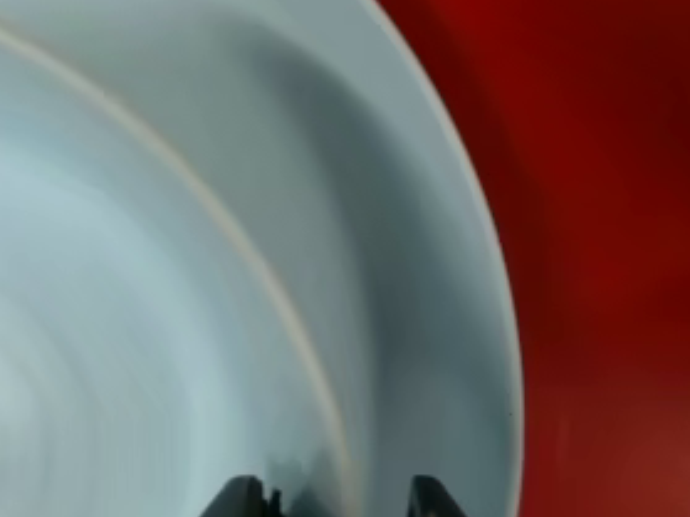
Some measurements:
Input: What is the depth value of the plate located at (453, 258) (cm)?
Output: The camera is 12.1 cm from the plate located at (453, 258).
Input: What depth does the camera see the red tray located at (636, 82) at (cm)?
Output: Roughly 13.2 cm from the viewpoint.
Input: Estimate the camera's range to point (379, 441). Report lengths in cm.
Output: I'd say 12.5 cm.
